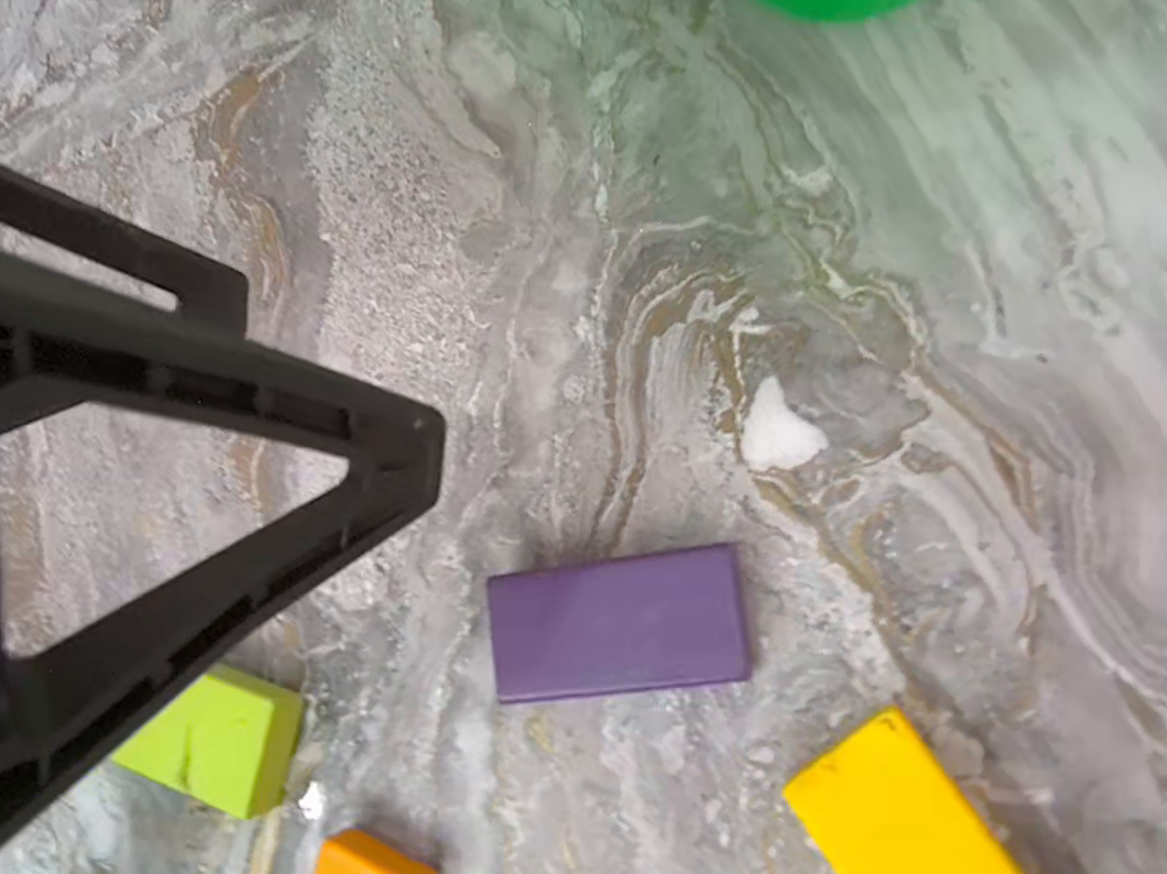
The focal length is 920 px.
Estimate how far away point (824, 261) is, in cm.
22.6
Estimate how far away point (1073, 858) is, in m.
0.193
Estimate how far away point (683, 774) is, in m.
0.221
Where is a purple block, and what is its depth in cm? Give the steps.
Pixel: (613, 625)
Edge pixels: (493, 642), (742, 611)
Apparent size = sqrt((742 - 493)**2 + (642 - 611)**2) = 251 px
Physical size ~ 6.0 cm
Depth = focal length * physical size / apparent size = 920 * 6.0 / 251 = 22.0 cm
